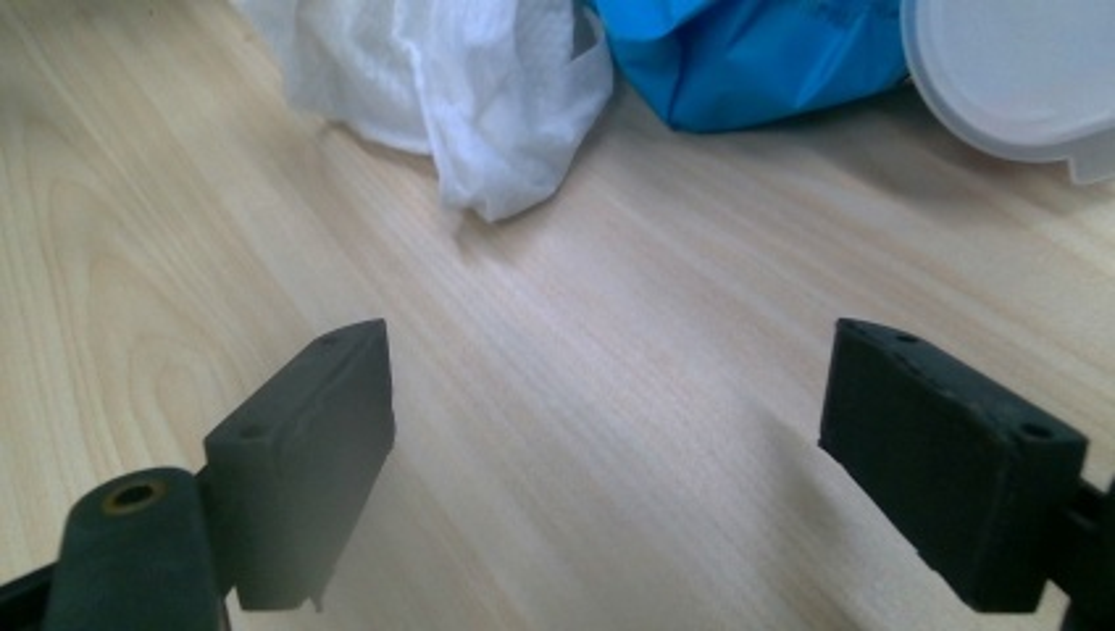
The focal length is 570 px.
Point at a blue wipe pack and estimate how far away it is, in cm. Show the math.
Position in the image: (732, 64)
Endpoints: (619, 65), (903, 65)
Span in pixels = 903 - 619 = 284 px
Actual span ~ 6.8 cm
Distance = focal length * actual span / span in pixels = 570 * 6.8 / 284 = 13.6 cm
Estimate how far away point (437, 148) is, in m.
0.14
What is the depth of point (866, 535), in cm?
10.9
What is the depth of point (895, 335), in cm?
8.4
